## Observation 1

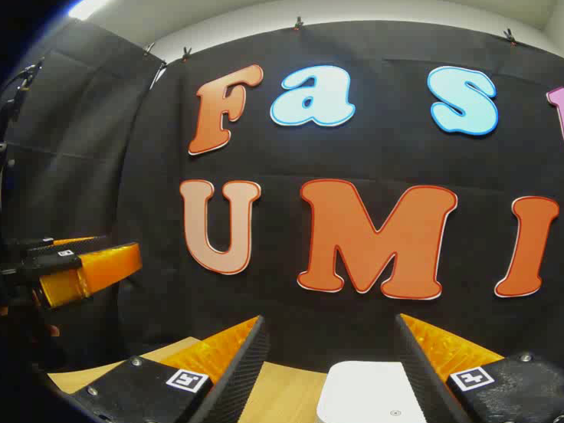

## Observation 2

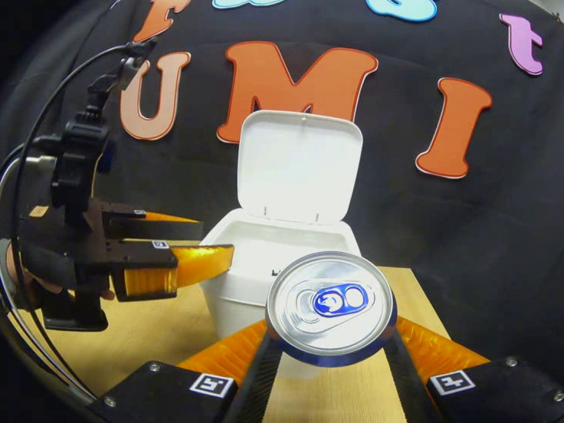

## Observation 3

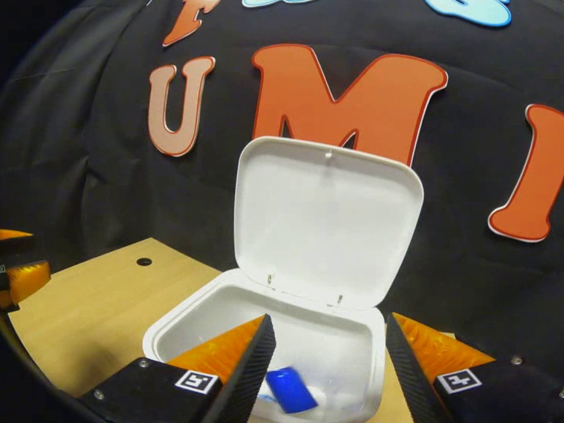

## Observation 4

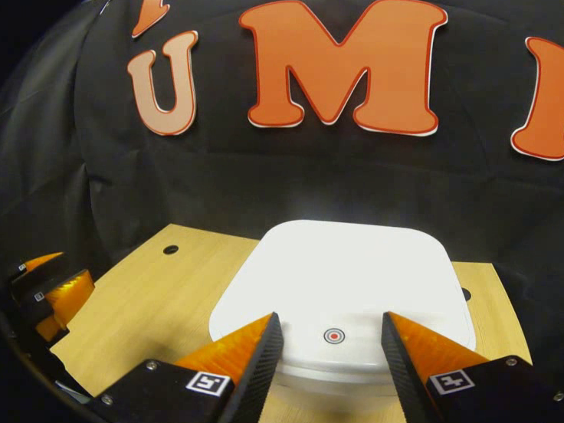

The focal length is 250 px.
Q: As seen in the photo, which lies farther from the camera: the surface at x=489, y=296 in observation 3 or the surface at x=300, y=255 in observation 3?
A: The surface at x=489, y=296 in observation 3
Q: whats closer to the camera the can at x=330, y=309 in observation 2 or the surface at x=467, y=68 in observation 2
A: The can at x=330, y=309 in observation 2
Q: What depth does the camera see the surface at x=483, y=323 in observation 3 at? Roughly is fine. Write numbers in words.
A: Thirty-five centimetres
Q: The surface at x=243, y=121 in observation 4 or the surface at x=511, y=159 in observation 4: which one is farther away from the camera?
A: The surface at x=243, y=121 in observation 4
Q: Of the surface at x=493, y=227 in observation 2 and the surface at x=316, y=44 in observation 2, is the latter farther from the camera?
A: No
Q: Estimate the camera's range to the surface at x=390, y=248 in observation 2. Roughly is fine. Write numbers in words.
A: Fifty-nine centimetres
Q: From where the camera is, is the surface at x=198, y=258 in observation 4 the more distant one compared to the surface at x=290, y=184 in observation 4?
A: Yes
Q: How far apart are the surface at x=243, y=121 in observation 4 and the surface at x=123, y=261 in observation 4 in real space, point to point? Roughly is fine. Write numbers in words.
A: Sixty-one centimetres
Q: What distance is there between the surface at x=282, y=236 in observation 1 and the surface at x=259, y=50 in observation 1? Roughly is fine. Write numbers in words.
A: Sixty-one centimetres
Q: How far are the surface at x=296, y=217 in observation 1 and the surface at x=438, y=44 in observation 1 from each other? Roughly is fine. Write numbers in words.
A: Sixty-four centimetres
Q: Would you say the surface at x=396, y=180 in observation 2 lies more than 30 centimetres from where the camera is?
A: Yes
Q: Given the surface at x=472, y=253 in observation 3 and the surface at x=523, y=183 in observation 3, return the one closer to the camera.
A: The surface at x=523, y=183 in observation 3
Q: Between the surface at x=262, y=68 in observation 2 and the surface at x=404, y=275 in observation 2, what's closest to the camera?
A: The surface at x=262, y=68 in observation 2
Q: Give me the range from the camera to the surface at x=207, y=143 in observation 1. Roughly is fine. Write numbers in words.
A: Sixty-three centimetres
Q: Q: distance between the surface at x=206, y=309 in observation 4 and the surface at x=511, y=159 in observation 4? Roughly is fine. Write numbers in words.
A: Sixty-eight centimetres
